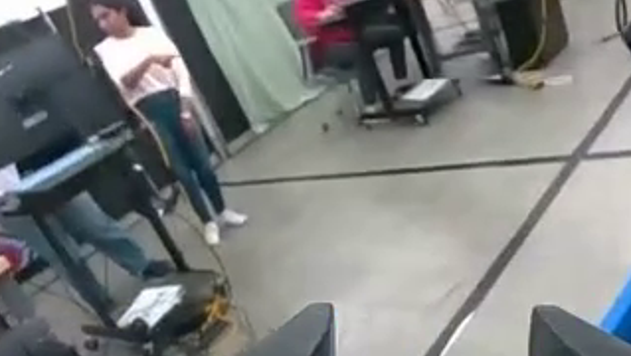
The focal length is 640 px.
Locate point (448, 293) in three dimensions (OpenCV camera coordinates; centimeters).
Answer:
(58.3, 50.6, 273.6)

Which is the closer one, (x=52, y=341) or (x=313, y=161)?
(x=52, y=341)

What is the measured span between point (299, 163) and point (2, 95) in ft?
8.840

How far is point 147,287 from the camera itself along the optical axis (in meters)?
4.026

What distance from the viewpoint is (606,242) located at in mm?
2579

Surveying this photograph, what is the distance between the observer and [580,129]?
370.8cm

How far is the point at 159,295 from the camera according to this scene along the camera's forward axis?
3.695 m

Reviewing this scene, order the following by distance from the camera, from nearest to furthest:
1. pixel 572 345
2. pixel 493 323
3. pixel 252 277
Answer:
pixel 572 345 < pixel 493 323 < pixel 252 277

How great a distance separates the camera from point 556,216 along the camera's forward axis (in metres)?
2.937

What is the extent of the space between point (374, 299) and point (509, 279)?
64.5cm

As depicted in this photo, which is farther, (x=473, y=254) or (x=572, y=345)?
(x=473, y=254)

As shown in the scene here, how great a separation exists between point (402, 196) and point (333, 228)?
470mm

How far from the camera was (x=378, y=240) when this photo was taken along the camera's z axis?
138.61 inches

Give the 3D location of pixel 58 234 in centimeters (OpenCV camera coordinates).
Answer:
(-135.6, 30.6, 352.7)

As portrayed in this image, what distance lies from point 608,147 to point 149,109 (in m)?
2.469

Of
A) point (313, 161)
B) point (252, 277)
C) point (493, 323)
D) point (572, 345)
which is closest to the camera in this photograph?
point (572, 345)

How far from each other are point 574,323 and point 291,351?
4.3cm

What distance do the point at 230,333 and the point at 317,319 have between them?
10.709ft

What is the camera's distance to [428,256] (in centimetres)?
311.9

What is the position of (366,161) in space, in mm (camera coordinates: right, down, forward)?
(395, -120, 4792)

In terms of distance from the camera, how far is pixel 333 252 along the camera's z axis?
11.936 ft

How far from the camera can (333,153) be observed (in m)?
5.360
